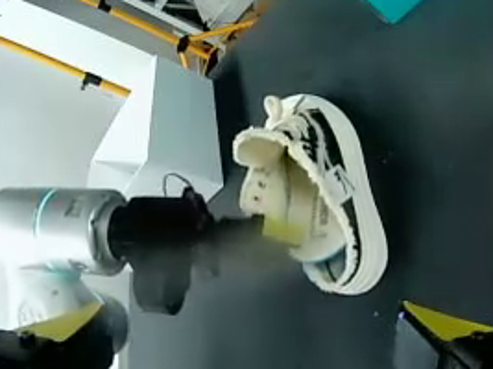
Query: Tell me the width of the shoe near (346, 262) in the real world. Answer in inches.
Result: 4.6
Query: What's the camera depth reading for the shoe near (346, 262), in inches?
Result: 13.1
